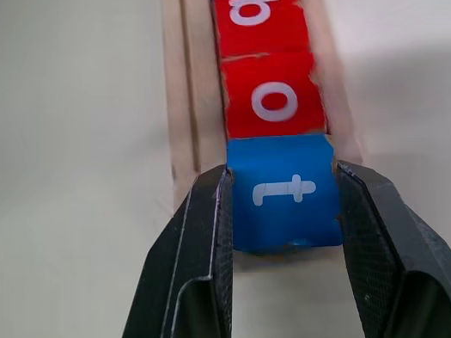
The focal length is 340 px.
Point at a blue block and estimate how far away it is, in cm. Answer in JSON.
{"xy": [293, 211], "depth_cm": 9.1}
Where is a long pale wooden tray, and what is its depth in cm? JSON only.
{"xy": [193, 95], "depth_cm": 12.0}
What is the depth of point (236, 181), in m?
0.10
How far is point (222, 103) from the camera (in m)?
0.12
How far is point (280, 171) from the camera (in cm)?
9.5
